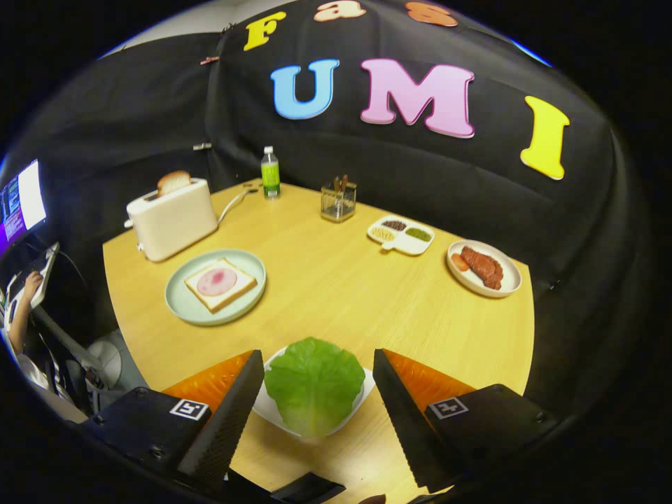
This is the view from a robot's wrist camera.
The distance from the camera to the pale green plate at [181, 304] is 33.6 centimetres.
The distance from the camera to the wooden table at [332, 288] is 41.7 centimetres.
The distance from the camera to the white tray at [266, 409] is 20.0 centimetres.
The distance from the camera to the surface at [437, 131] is 54.6 centimetres.
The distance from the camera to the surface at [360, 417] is 20.9 centimetres.
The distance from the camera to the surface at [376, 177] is 74.6 centimetres.
